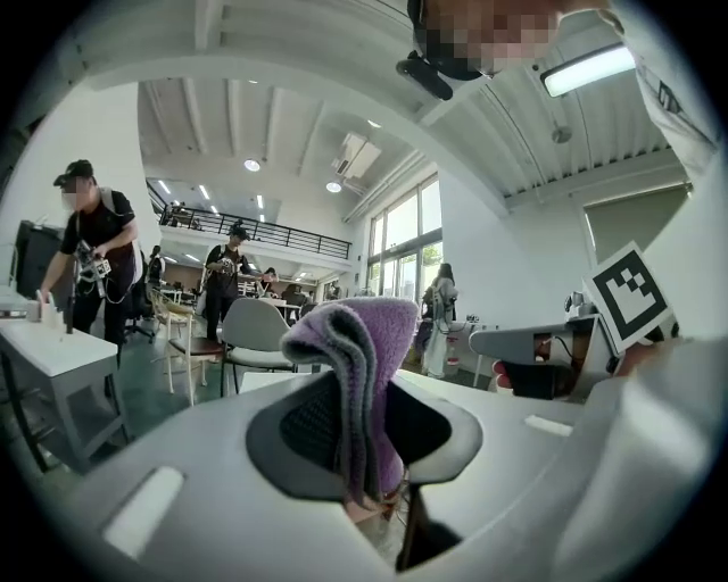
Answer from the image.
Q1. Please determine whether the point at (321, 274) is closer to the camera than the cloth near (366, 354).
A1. No.

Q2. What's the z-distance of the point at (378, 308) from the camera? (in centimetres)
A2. 9

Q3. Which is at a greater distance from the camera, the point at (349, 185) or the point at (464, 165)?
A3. point at (349, 185)

